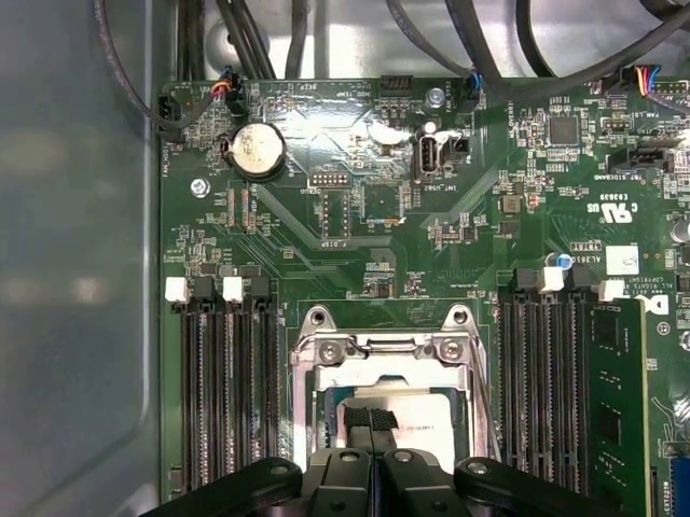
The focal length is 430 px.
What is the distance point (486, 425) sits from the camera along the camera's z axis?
16.8 centimetres

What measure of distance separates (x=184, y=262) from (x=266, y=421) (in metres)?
0.072

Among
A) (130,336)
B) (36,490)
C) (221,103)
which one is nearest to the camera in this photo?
(36,490)

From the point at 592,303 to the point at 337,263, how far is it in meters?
0.099

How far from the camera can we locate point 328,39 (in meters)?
0.191

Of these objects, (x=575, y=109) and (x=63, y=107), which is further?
(x=575, y=109)

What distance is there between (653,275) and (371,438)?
0.441ft

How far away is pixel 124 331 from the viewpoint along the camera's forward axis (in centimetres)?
15.0

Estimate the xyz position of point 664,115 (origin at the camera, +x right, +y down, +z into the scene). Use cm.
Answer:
(13.3, -6.2, 17.5)

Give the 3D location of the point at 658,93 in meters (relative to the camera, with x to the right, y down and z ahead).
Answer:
(0.131, -0.071, 0.175)

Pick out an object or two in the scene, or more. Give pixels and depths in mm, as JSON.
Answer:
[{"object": "long green memory stick", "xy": [620, 414], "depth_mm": 148}, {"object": "cpu", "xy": [419, 428], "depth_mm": 161}]

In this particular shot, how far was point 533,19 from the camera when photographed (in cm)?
19.0

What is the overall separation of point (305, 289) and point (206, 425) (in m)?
0.067

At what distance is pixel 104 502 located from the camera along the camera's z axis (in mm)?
135

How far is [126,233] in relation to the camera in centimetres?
15.2

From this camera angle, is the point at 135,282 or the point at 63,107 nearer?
the point at 63,107

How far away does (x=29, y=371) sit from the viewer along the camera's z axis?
0.104 m

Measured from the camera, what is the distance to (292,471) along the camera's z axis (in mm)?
103
